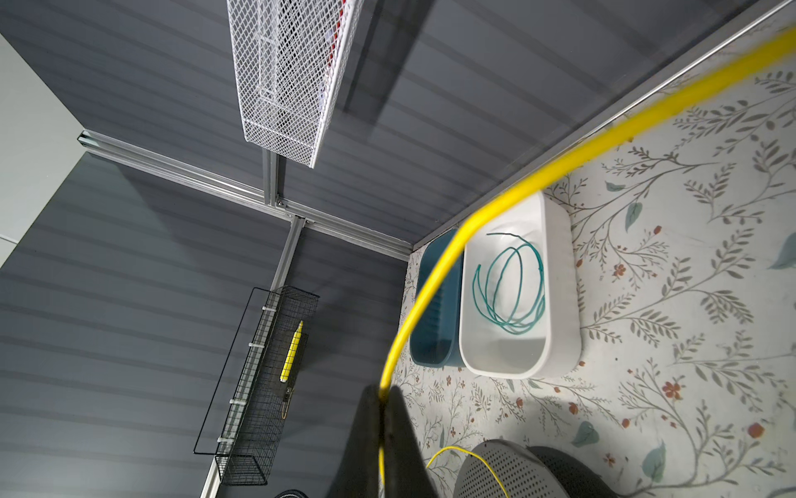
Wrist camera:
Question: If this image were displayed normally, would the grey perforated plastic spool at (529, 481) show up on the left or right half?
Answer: Right.

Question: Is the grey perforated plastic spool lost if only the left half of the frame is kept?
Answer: Yes.

